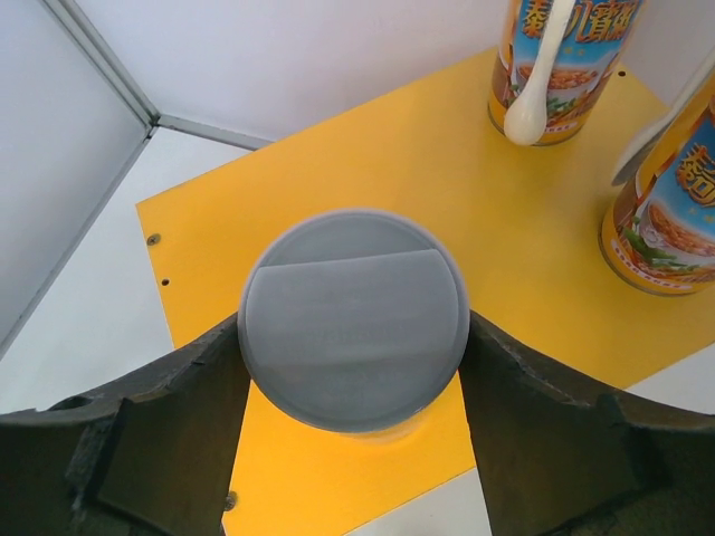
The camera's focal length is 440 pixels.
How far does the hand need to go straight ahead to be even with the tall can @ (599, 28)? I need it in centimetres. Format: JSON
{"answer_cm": 13.3}
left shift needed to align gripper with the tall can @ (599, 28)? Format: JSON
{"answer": false}
